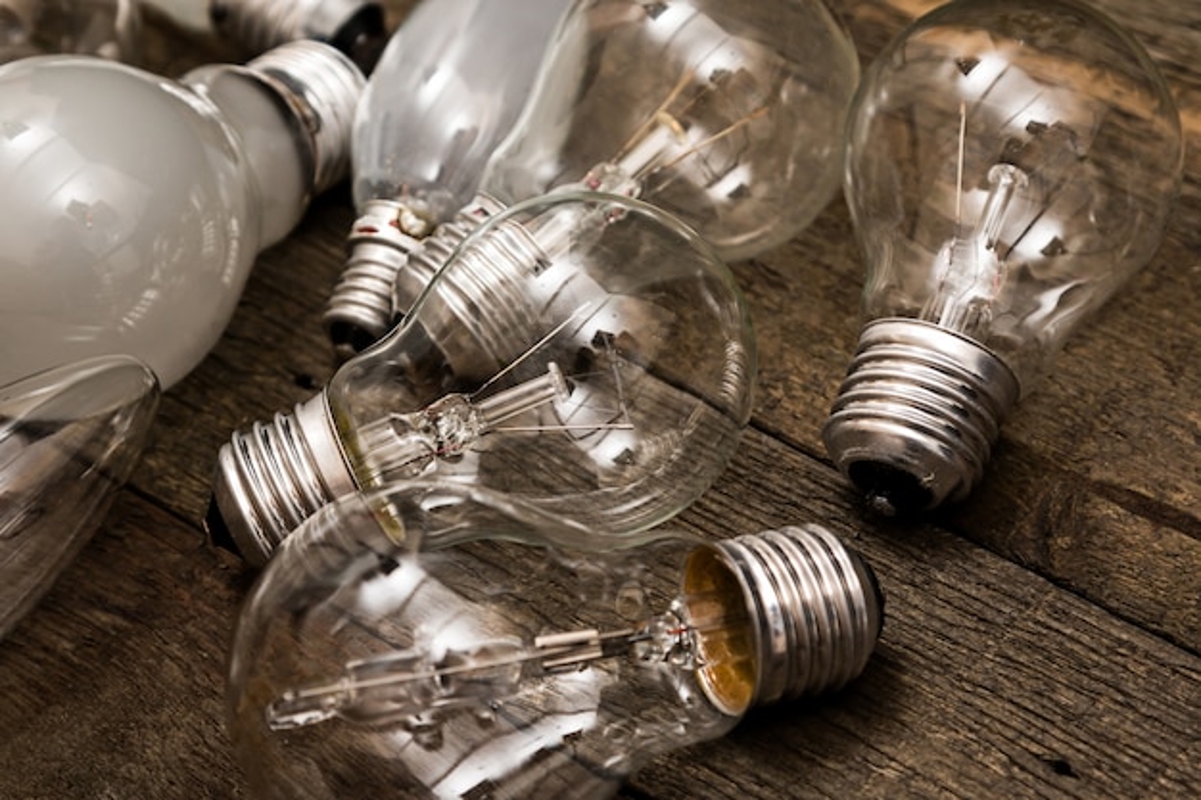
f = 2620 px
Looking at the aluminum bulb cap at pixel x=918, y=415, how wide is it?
Approximately 2.7 cm
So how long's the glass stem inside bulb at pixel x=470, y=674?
Approximately 5.6 cm
